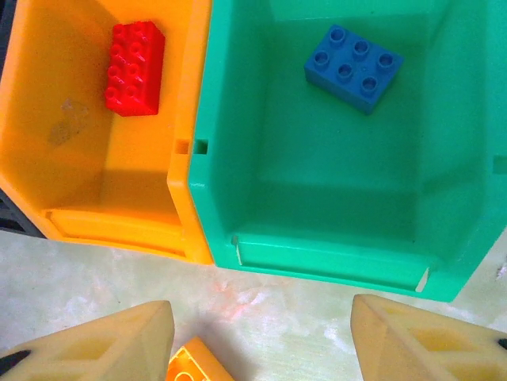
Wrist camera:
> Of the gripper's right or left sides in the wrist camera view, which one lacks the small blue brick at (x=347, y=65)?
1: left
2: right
1
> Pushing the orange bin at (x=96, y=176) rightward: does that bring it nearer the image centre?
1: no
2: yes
2
